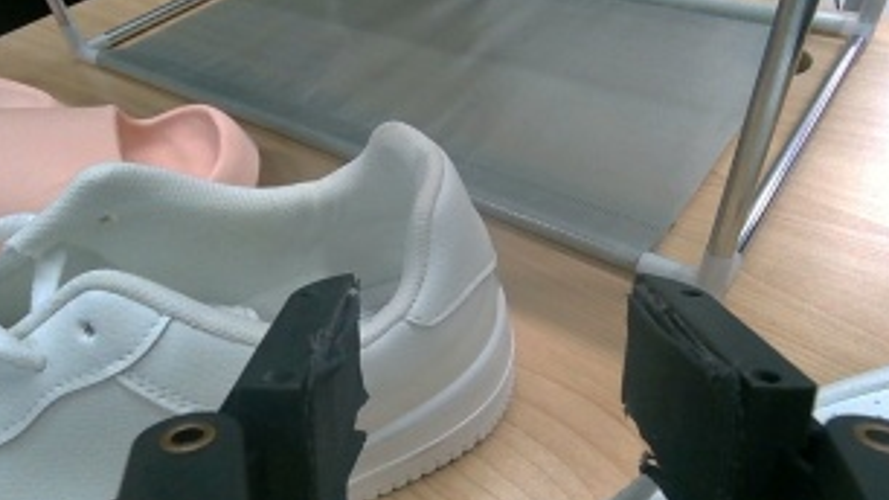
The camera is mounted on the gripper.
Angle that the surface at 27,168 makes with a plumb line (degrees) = 61
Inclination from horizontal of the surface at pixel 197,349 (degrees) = 64
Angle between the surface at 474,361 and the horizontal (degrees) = 80
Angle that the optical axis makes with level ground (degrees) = 43
